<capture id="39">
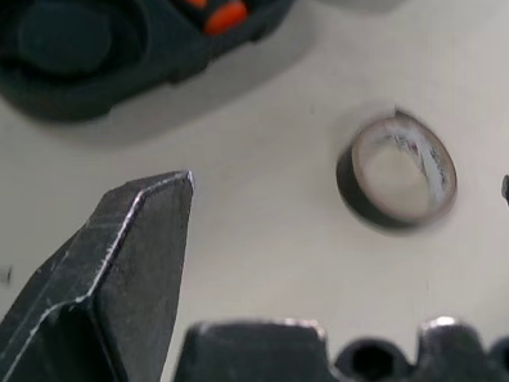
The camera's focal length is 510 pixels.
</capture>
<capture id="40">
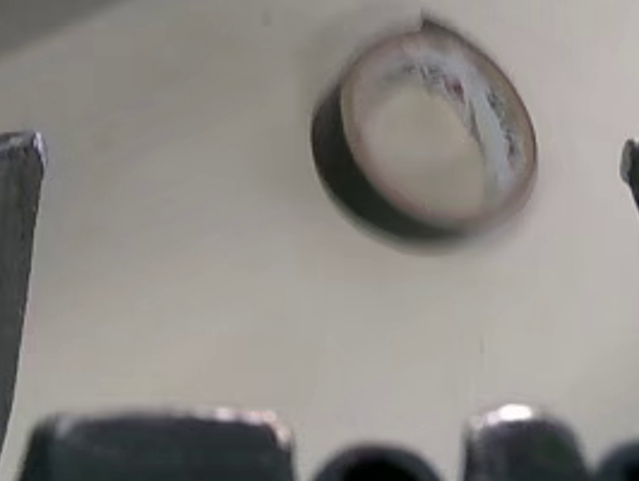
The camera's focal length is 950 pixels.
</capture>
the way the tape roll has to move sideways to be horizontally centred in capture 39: left.
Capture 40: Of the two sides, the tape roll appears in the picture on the right.
